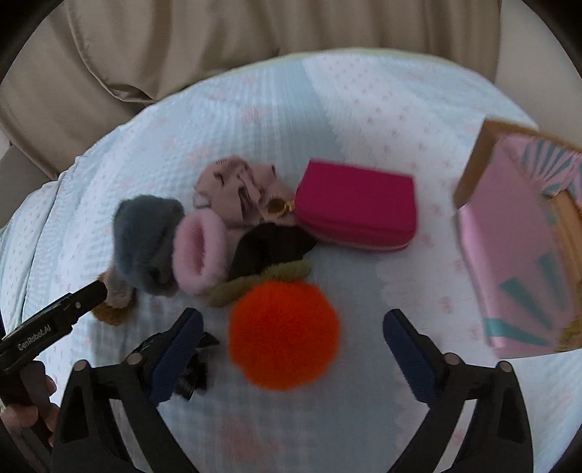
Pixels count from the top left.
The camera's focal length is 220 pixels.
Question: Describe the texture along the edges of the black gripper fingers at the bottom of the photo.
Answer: The edges are lined with small, rounded black bumps.

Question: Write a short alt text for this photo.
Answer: A robot gripper points toward a cluster of colourful soft objects on a pale blue cloth, with an open pink box at the right.

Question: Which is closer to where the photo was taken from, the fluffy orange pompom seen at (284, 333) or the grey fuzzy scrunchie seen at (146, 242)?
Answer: Going with the fluffy orange pompom.

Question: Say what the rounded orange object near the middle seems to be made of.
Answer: Soft, plush fabric

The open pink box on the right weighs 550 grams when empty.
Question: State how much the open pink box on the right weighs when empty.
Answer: The open pink box weighs 550 grams when empty.

